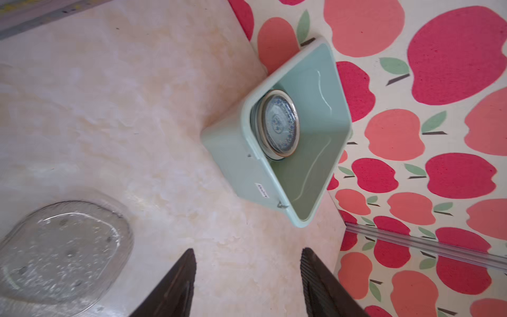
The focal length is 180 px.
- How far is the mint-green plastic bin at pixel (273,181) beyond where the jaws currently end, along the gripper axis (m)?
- 0.174 m.
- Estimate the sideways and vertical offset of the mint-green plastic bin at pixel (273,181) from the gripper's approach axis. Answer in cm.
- Right 4.1 cm / down 7.4 cm.
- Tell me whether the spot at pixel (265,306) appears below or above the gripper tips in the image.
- Below.
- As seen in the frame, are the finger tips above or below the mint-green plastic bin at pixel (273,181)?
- Below.
